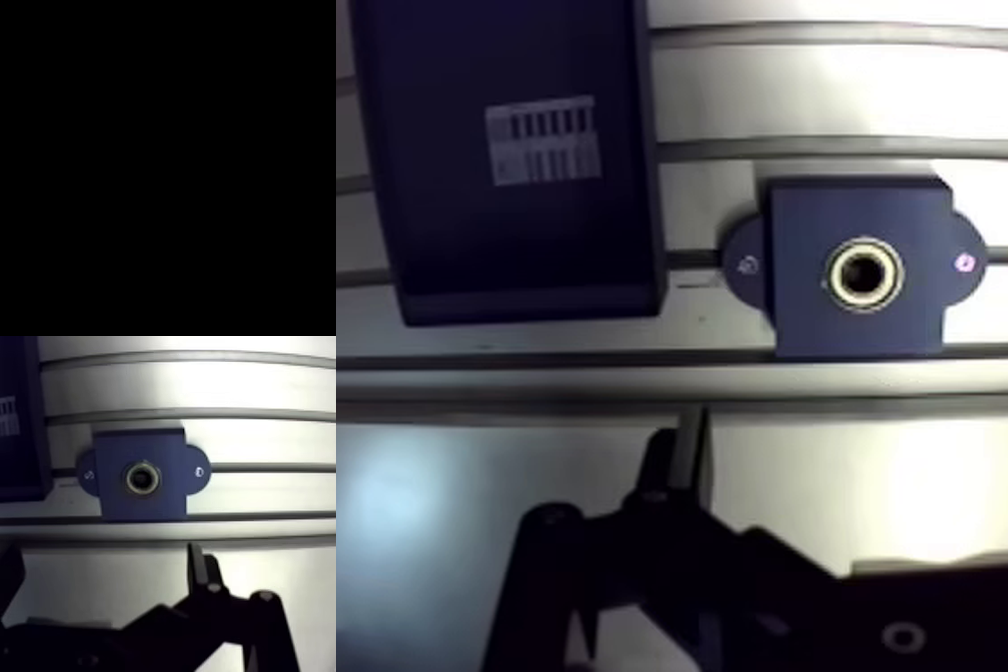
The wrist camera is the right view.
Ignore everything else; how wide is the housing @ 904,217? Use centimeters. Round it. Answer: Just about 8 centimeters.
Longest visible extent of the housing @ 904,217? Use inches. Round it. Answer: Somewhere around 5 inches.
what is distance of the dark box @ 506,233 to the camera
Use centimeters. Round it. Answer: 30 centimeters, roughly.
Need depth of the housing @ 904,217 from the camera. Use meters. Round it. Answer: The camera is 0.27 meters from the housing @ 904,217.
